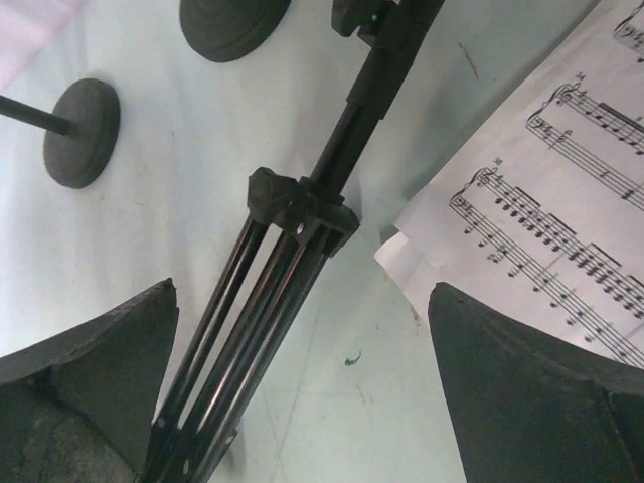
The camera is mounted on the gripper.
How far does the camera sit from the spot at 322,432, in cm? 25.2cm
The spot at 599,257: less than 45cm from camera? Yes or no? yes
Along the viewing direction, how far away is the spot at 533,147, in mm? 214mm
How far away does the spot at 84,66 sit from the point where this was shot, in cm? 45.6cm
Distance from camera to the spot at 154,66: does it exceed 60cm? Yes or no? no
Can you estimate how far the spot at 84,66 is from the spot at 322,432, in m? 0.444m
